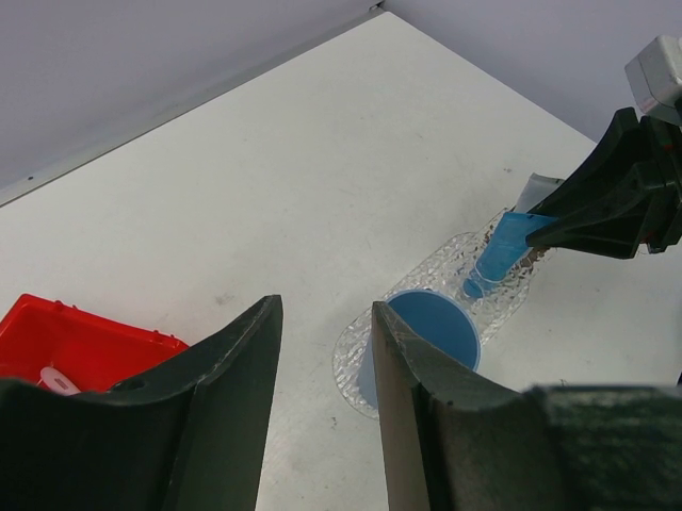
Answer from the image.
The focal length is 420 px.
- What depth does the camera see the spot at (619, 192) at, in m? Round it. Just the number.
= 0.29
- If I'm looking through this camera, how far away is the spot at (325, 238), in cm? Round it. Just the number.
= 51
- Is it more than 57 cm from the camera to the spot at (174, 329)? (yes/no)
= No.
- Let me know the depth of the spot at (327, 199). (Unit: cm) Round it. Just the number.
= 55
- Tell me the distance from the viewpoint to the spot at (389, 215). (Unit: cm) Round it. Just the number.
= 55
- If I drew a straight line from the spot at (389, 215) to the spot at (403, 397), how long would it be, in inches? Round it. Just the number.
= 19
